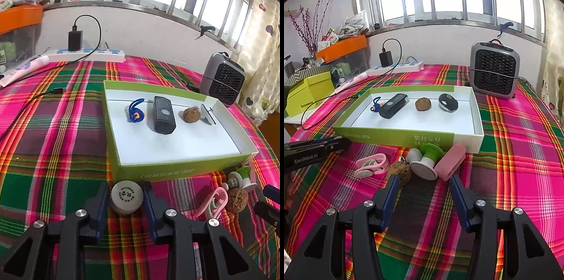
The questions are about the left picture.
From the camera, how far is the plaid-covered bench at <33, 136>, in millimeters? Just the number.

138

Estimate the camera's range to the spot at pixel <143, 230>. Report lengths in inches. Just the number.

4.1

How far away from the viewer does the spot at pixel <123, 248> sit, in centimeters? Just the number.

9.0

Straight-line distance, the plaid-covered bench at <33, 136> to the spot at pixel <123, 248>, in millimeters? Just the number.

158

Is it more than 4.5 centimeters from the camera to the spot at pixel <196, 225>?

yes

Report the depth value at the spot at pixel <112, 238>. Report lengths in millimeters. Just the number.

94

